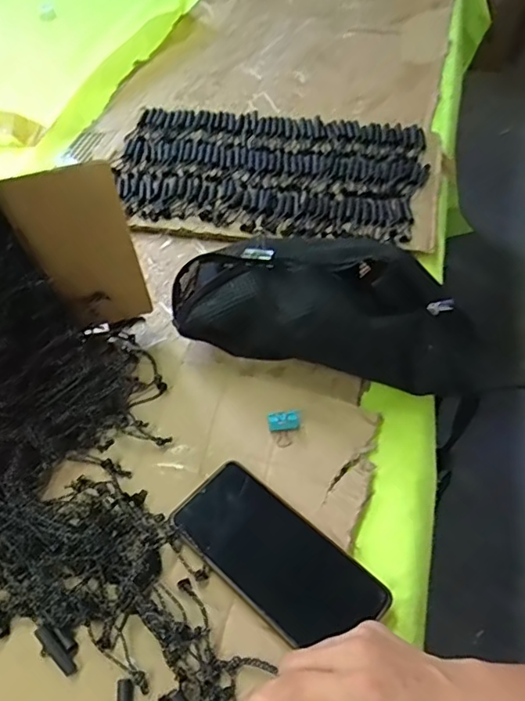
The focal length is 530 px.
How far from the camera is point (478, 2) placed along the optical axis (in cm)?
142.2

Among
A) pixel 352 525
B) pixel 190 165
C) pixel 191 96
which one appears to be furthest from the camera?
pixel 191 96

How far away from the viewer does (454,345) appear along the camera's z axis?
1.508ft

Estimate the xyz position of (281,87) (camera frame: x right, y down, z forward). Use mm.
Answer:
(27, -396, 853)

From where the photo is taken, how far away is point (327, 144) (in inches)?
28.49

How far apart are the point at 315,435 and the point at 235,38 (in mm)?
784

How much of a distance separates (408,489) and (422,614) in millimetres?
96

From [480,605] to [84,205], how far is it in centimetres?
112.6

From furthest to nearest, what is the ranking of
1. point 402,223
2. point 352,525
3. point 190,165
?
point 190,165 > point 402,223 > point 352,525

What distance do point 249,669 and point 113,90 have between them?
2.737 feet

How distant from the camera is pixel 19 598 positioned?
1.165ft

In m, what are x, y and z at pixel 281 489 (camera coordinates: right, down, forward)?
(0.015, 0.114, 0.426)

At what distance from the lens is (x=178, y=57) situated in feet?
2.998

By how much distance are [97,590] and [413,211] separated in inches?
20.58

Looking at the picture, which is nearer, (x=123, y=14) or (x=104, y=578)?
(x=104, y=578)

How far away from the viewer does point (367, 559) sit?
0.399 m

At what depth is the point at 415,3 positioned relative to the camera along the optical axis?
103.5cm

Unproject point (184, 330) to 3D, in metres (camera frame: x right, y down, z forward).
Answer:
(-0.073, -0.017, 0.494)

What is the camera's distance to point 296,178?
0.690 m

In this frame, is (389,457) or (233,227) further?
(233,227)

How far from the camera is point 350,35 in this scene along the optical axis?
0.929 metres

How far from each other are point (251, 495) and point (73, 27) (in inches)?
38.82
